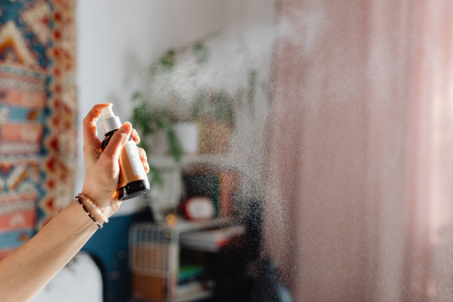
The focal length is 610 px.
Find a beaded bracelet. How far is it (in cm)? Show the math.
Position in the image: (88, 213)
Edges: (75, 197), (101, 228)
Span in pixels = √((101 - 75)² + (228 - 197)²) = 40 px
Real span ≈ 6.0 cm
Depth = focal length × real span / span in pixels = 610 × 6.0 / 40 = 91.5 cm
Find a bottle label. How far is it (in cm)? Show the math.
Position in the image: (135, 160)
Edges: (128, 141), (143, 179)
Span in pixels = √((143 - 128)² + (179 - 141)²) = 41 px
Real span ≈ 6.1 cm
Depth = focal length × real span / span in pixels = 610 × 6.1 / 41 = 90.8 cm
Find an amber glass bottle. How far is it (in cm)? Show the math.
Position in the image: (127, 160)
Edges: (106, 107), (138, 195)
Span in pixels = √((138 - 106)² + (195 - 107)²) = 94 px
Real span ≈ 13.8 cm
Depth = focal length × real span / span in pixels = 610 × 13.8 / 94 = 89.6 cm
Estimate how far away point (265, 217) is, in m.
1.076
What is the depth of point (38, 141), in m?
1.305
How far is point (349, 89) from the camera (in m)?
1.089
